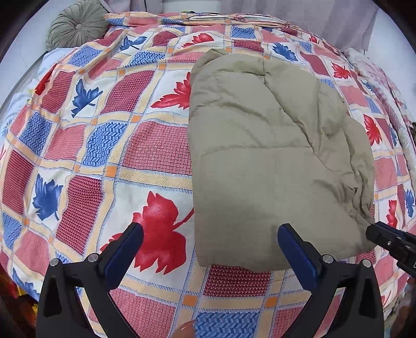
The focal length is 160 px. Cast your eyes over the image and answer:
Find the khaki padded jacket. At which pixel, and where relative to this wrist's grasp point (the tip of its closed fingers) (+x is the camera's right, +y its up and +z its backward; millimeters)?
[270,161], offset (61, 51, -22)

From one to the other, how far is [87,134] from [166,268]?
317mm

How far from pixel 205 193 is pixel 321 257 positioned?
12.3cm

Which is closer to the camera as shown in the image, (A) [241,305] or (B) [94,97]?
(A) [241,305]

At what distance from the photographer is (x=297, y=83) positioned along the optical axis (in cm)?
16.9

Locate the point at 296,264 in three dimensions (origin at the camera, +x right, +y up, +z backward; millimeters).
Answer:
(53, -53, -77)

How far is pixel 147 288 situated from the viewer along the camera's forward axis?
18.5 cm

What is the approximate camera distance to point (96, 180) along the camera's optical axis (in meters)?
0.227

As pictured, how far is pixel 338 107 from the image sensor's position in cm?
15.4

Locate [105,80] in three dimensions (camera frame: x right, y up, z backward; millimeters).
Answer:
(-295, 274, -320)

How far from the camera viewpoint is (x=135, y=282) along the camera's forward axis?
0.186 meters

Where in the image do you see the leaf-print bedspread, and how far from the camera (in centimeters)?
(103, 145), 25.3 centimeters

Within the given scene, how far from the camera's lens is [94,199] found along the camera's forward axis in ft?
0.745

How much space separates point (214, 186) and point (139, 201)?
0.143m

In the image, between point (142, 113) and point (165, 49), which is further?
point (165, 49)

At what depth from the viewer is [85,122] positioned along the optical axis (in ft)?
0.919

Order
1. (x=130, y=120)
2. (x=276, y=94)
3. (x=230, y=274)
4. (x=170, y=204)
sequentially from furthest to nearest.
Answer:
(x=130, y=120) > (x=170, y=204) > (x=230, y=274) > (x=276, y=94)

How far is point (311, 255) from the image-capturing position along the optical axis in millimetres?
69

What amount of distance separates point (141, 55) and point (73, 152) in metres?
0.336
